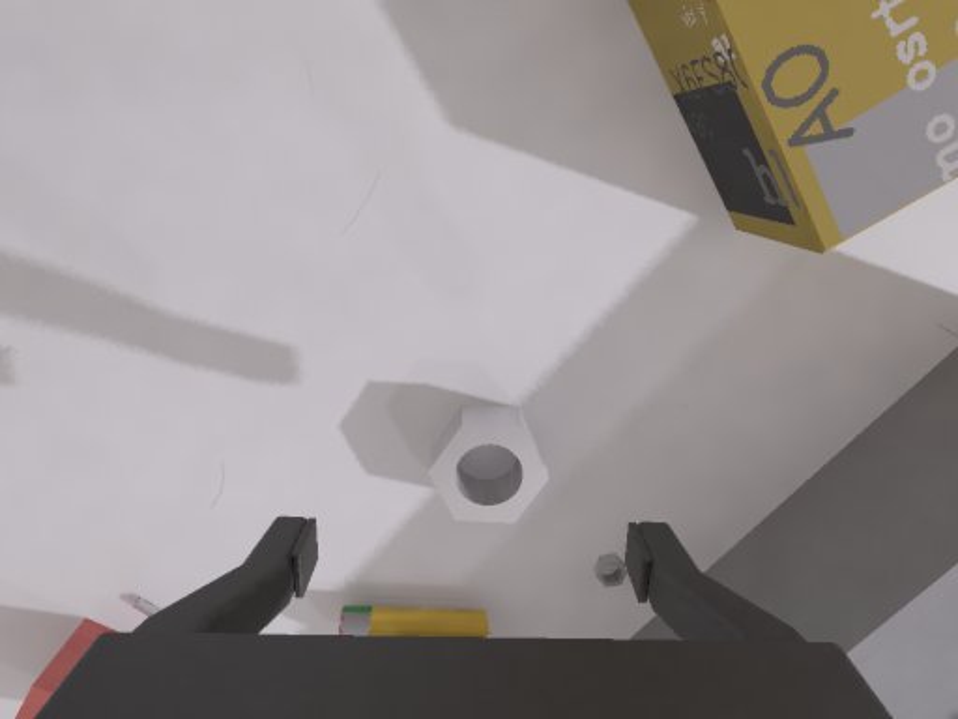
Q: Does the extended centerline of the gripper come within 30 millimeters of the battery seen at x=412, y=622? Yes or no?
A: No.
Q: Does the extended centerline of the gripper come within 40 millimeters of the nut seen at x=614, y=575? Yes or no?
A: No.
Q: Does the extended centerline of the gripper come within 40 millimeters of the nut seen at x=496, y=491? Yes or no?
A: Yes.
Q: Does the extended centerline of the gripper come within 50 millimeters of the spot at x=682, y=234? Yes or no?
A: No.
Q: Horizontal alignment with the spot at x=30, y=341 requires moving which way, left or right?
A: From what I can see, left.
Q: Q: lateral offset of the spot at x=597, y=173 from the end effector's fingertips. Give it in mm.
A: It's 36 millimeters to the right.
